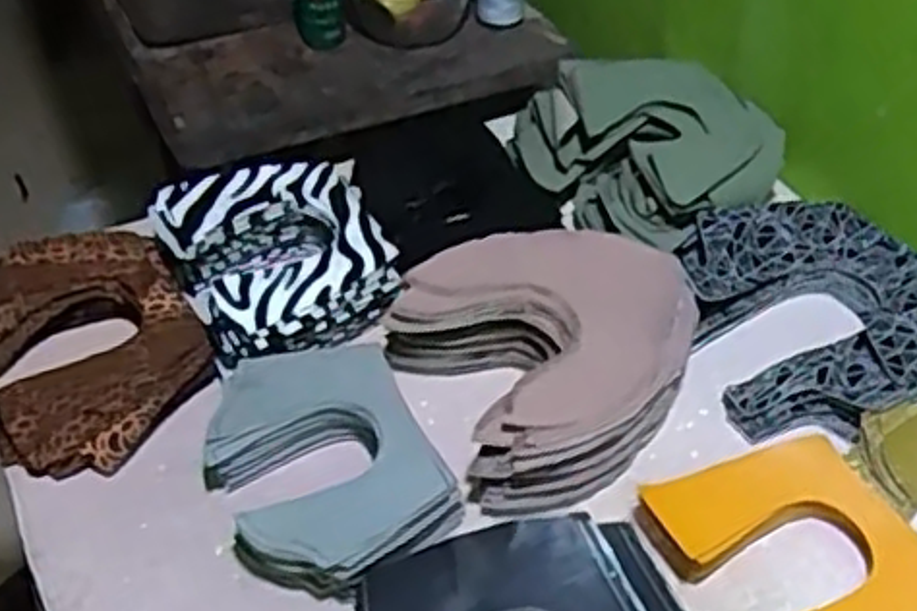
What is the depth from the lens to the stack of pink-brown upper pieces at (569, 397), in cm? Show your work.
Edge pixels: (385, 347), (693, 347)
Real size across the line of sight ≈ 19.8 cm
Size in the image = 693 − 385 = 308 px
Focal length ≈ 1080 px
Distance = focal length × real size / size in the image = 1080 × 19.8 / 308 = 69.4 cm
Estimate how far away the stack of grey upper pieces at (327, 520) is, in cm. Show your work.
Edge pixels: (244, 362), (364, 573)
Real size across the line of sight ≈ 14.4 cm
Size in the image = √((364 − 244)² + (573 − 362)²) = 243 px
Distance = focal length × real size / size in the image = 1080 × 14.4 / 243 = 64.0 cm
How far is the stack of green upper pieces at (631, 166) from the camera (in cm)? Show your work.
Edge pixels: (510, 144), (785, 144)
Real size across the line of sight ≈ 21.2 cm
Size in the image = 785 − 510 = 275 px
Distance = focal length × real size / size in the image = 1080 × 21.2 / 275 = 83.3 cm
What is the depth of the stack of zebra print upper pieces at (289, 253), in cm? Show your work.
Edge pixels: (180, 285), (381, 227)
Real size across the line of sight ≈ 14.6 cm
Size in the image = √((381 − 180)² + (285 − 227)²) = 209 px
Distance = focal length × real size / size in the image = 1080 × 14.6 / 209 = 75.4 cm
